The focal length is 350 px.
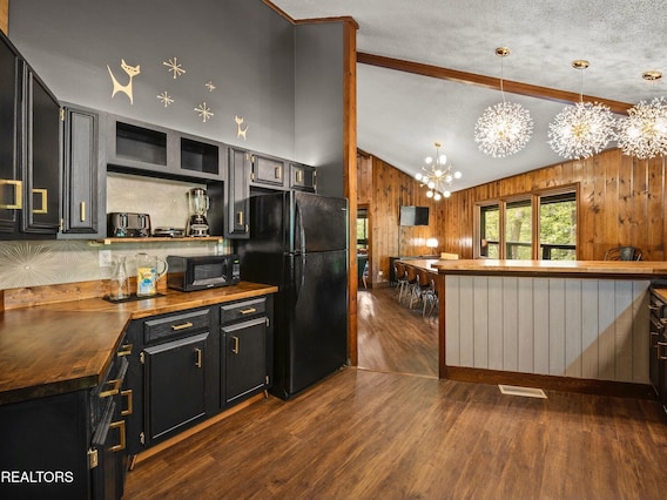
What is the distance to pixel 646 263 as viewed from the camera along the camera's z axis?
9.72ft

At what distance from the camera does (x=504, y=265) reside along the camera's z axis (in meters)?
2.96

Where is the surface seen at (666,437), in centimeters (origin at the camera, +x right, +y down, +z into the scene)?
(211, 119, 215)

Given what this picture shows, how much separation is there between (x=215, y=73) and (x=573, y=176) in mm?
5482

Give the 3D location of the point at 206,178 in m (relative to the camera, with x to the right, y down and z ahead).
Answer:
(-0.99, -0.56, 2.76)

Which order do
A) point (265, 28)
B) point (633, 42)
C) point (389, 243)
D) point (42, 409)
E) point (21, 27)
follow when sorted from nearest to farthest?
1. point (42, 409)
2. point (21, 27)
3. point (633, 42)
4. point (265, 28)
5. point (389, 243)

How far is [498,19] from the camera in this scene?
290 centimetres

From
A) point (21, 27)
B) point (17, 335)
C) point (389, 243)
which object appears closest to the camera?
point (17, 335)

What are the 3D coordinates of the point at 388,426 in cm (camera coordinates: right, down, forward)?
(38, 121, 237)

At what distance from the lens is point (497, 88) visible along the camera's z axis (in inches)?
159

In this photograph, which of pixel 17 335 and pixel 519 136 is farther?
pixel 519 136

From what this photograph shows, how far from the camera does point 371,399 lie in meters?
2.78

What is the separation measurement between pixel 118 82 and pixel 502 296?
3406 mm

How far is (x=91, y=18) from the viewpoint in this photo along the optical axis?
7.75 feet

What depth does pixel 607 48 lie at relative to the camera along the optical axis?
2.92 m

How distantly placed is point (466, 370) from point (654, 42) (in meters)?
3.08

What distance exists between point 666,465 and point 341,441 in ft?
6.00

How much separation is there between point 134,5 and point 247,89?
1046mm

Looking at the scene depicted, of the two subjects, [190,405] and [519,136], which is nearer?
[190,405]

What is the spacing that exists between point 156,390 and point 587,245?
19.9 feet

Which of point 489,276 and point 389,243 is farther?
point 389,243

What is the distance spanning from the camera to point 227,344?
95.7 inches

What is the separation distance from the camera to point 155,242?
2.72 m
